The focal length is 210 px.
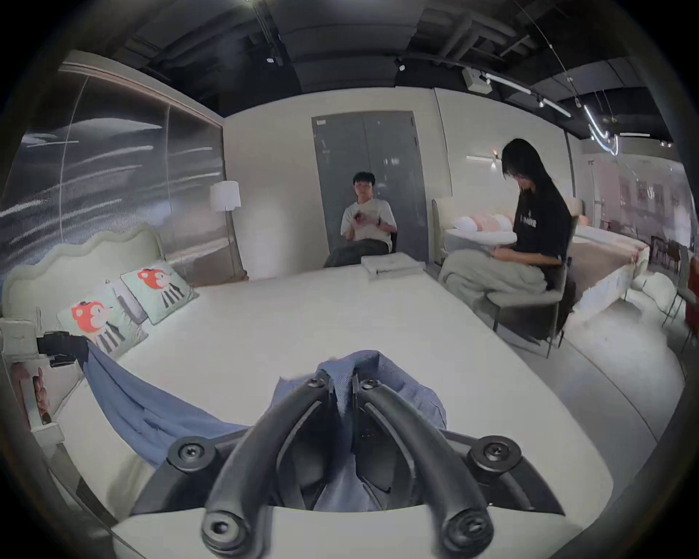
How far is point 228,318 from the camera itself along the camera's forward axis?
787mm

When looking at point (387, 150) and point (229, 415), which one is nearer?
point (229, 415)

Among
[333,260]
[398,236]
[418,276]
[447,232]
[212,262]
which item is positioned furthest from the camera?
[398,236]

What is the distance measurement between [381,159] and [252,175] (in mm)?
1808

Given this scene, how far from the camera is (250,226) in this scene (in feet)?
8.84

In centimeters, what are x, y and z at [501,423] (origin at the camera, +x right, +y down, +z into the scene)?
(26.8, 25.3, 24.1)

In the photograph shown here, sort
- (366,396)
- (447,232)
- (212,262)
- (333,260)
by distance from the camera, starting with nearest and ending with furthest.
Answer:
1. (366,396)
2. (333,260)
3. (212,262)
4. (447,232)

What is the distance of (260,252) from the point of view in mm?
2815

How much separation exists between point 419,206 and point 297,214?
1.70 metres

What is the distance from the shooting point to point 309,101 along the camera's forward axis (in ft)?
7.11

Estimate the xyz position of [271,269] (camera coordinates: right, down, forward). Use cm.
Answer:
(-114.0, -16.3, 289.8)

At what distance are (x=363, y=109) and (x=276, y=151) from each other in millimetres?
1358

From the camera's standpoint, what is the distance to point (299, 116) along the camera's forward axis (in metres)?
2.25

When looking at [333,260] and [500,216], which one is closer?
[333,260]

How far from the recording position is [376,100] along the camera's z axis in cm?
218.4

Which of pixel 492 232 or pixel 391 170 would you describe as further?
pixel 391 170

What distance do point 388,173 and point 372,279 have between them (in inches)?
84.75

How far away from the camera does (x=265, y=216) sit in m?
2.67

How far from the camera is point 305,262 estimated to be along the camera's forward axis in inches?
114.21

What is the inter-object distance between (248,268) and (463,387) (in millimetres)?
3098

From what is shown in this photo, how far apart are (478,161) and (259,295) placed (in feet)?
11.18

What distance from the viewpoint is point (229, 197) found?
189.1 centimetres

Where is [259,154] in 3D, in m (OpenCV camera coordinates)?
(-1.280, -1.790, 2.396)
